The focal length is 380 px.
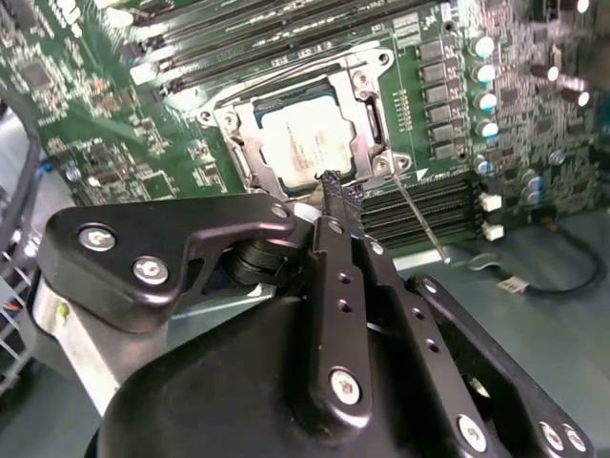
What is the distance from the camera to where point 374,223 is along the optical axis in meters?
0.227

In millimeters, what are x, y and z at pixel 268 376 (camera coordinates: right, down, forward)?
(-6, 26, 66)

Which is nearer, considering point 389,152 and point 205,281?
point 205,281

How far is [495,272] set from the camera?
0.211 m

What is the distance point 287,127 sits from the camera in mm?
192

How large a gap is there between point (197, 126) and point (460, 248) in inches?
6.77

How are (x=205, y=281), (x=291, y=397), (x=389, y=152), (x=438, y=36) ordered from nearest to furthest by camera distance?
(x=291, y=397)
(x=205, y=281)
(x=438, y=36)
(x=389, y=152)

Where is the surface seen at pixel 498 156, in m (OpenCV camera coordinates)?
(0.106, -0.039, 0.204)

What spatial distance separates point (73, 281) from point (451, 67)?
0.183 m

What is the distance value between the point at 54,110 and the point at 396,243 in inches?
8.11

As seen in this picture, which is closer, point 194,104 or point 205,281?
point 205,281

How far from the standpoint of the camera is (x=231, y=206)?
10.2 centimetres

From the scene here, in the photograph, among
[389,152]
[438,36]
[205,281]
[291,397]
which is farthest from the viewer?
[389,152]

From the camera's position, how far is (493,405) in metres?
0.090

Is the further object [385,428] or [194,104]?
[194,104]

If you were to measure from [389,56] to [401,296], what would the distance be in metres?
0.131

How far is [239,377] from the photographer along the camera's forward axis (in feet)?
0.209

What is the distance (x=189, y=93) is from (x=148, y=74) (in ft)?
0.078

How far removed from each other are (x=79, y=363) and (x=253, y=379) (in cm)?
3.3

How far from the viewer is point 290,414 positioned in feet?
0.202

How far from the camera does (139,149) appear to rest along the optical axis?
208 millimetres

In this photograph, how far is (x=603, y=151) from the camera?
0.629 feet

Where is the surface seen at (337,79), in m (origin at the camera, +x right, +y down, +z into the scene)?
(0.017, -0.071, 0.181)
